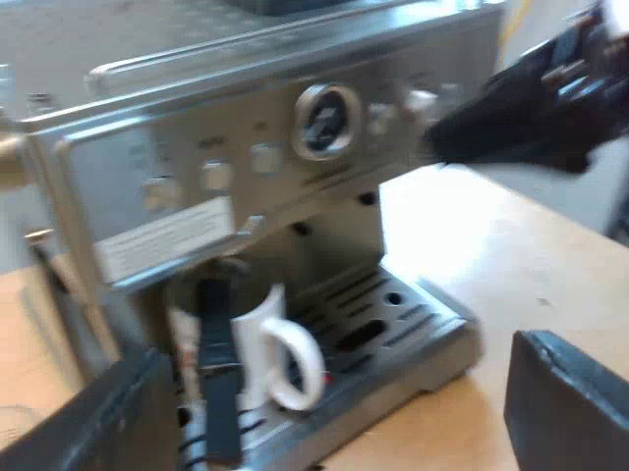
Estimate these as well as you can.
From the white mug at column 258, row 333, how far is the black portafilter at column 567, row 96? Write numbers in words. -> two hundred forty-four millimetres
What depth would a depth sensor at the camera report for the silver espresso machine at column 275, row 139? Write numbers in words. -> three hundred fourteen millimetres
